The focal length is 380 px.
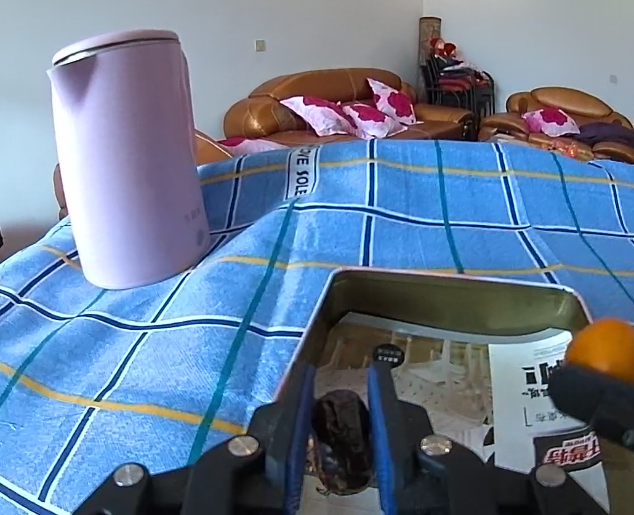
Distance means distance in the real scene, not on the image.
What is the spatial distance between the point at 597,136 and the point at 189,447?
3620 mm

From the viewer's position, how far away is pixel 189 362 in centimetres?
21.5

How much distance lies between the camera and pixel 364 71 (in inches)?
117.31

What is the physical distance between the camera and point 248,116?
2.260 m

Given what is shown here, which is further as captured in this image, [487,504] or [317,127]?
[317,127]

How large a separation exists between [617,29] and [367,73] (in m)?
2.777

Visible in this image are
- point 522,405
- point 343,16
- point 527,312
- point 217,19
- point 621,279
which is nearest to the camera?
point 522,405

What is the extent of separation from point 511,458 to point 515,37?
443.1cm

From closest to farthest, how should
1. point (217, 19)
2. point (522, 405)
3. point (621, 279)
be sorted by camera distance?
point (522, 405) < point (621, 279) < point (217, 19)

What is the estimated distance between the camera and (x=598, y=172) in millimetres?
364

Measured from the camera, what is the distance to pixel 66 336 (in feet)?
0.761

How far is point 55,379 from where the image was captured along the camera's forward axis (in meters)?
0.200

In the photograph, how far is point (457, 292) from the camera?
207mm

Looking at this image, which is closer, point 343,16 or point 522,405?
point 522,405

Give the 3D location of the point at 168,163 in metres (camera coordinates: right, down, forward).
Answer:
(-0.125, -0.079, 0.293)

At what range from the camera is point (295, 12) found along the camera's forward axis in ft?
8.217

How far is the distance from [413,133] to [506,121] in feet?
3.585

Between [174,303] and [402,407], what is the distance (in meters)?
0.226

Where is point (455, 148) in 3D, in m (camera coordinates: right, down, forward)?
(0.161, -0.130, 0.409)

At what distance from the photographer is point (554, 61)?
3.001 meters

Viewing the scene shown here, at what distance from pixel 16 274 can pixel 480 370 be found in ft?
1.318

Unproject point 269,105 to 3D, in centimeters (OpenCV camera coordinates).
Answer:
(-31.3, -97.3, 226.2)

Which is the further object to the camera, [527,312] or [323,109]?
[323,109]
